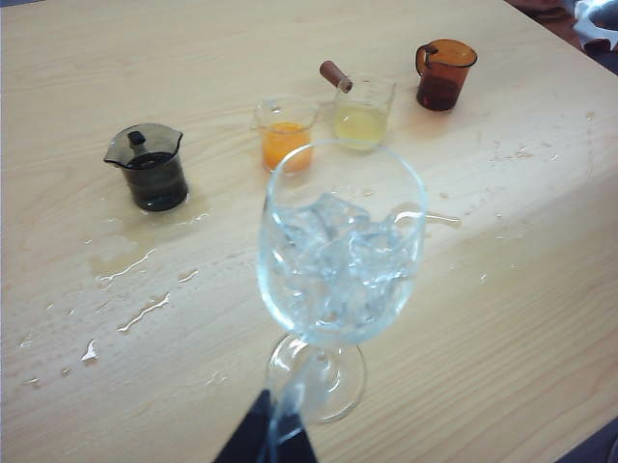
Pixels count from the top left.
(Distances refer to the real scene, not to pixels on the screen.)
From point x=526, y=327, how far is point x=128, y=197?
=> 37.3 cm
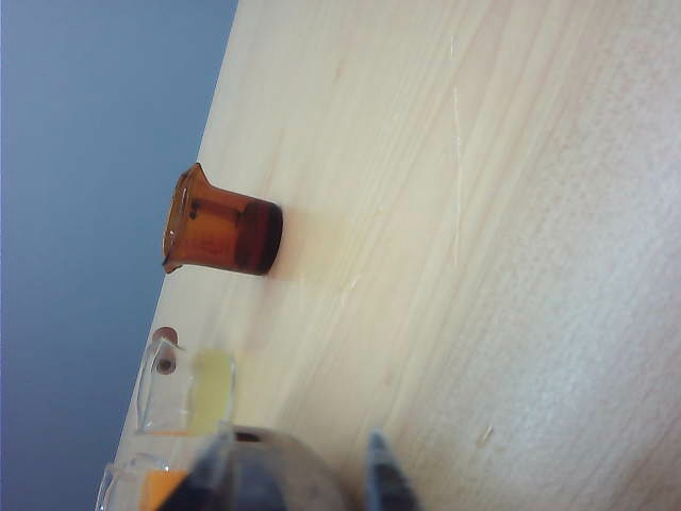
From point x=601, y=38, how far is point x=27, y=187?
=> 70.2 cm
